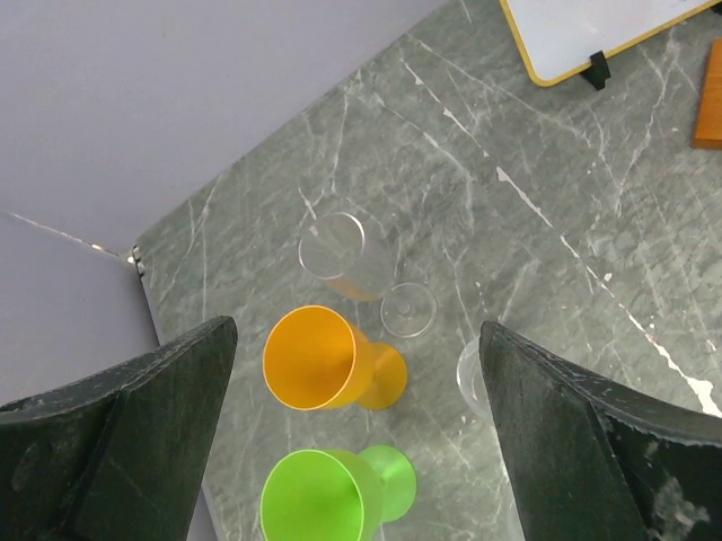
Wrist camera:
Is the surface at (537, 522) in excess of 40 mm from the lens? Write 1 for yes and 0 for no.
1
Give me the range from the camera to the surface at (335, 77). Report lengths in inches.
25.6
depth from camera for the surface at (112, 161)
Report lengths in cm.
59.2
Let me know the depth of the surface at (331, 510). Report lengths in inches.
15.1
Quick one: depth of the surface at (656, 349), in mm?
408
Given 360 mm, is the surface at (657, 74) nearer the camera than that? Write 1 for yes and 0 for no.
0
